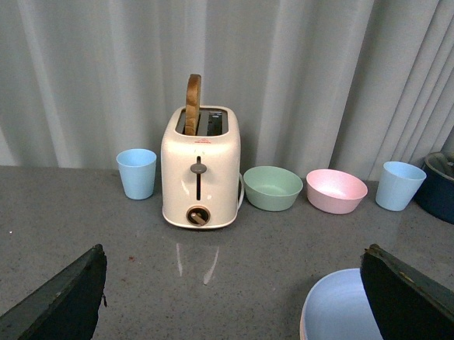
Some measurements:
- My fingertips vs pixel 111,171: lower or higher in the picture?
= lower
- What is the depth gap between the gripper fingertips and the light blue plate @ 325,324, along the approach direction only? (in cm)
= 17.4
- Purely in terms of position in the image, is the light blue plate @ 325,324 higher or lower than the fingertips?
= lower
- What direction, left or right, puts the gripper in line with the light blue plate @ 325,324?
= right
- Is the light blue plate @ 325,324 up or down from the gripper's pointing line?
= down
